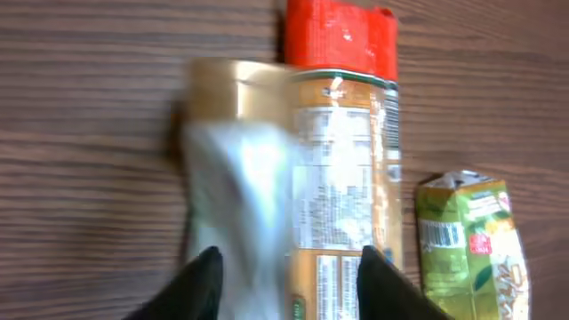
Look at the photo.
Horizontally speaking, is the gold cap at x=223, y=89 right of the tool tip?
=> No
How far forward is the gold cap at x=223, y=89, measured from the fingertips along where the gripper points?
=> Approximately 2.6 inches.
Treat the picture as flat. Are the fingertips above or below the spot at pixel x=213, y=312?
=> Above.
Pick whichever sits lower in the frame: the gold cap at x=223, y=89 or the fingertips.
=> The fingertips.
